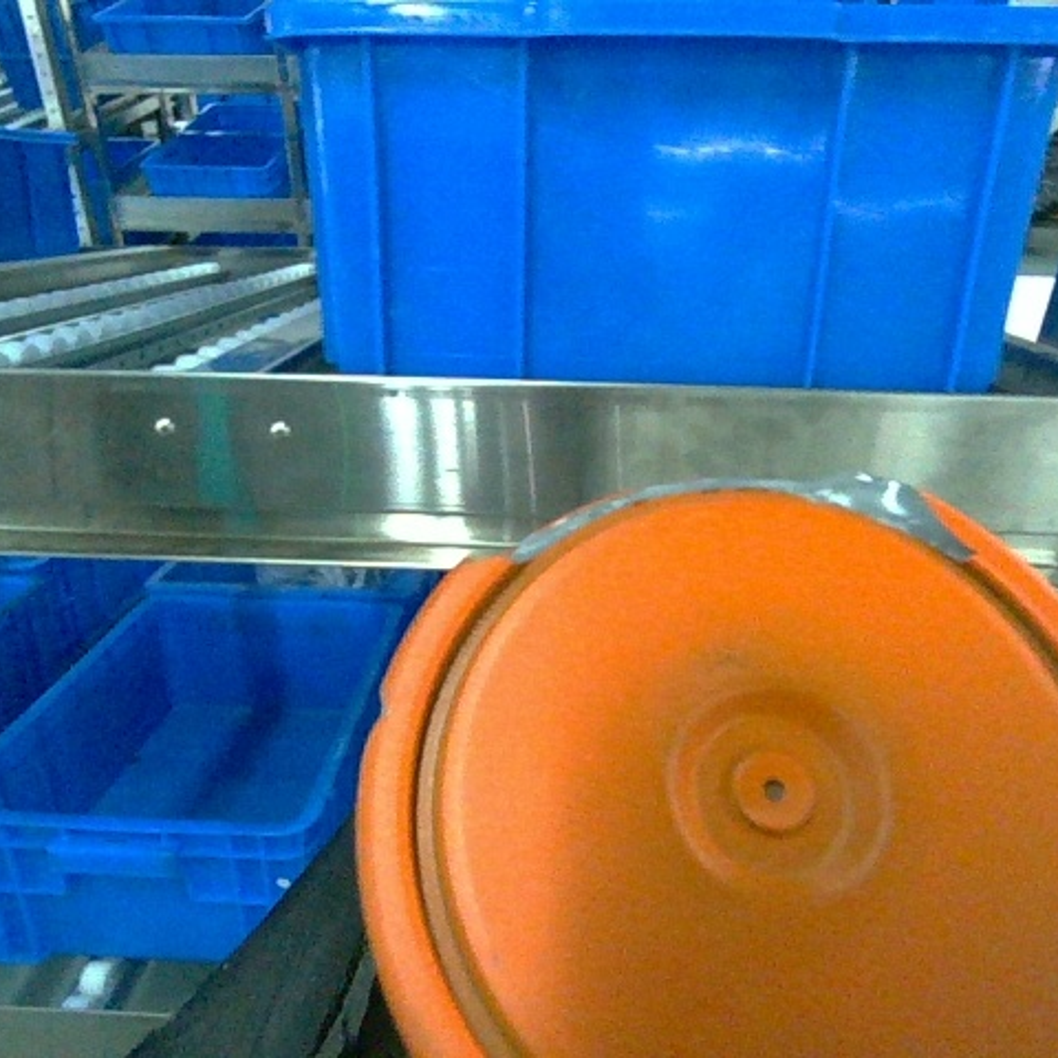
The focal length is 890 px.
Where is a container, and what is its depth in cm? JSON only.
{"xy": [587, 188], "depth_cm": 38.8}
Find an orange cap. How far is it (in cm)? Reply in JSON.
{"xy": [743, 772], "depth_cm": 8.0}
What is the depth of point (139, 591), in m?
1.389
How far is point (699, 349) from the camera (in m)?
0.415
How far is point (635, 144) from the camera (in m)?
0.379
